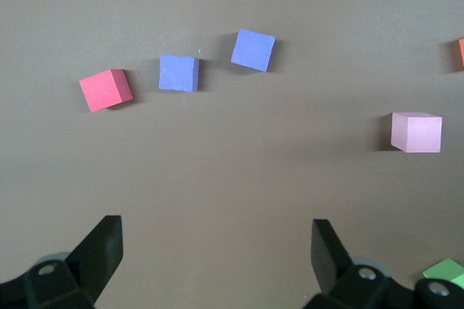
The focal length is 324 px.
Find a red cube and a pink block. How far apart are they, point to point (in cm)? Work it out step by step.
Red cube: at (106, 90), depth ≈ 55.7 cm
Pink block: at (417, 133), depth ≈ 55.1 cm
Offset in the image plane ≈ 54.2 cm
Depth offset = 55.7 - 55.1 = 0.6 cm
Distance = √(offset in the image plane² + depth offset²) = √(54.2² + 0.6²) = 54.2 cm
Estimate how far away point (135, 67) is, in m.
0.609
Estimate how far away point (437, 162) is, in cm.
62.6
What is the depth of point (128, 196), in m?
0.640
